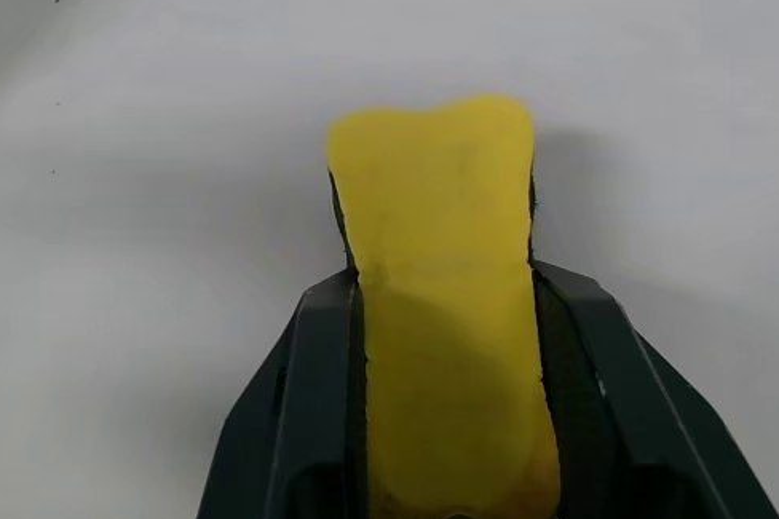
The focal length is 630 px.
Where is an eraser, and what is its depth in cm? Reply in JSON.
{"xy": [442, 313], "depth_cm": 8.9}
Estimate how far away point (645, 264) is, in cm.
11.8
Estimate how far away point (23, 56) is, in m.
0.156
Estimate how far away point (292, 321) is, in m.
0.083
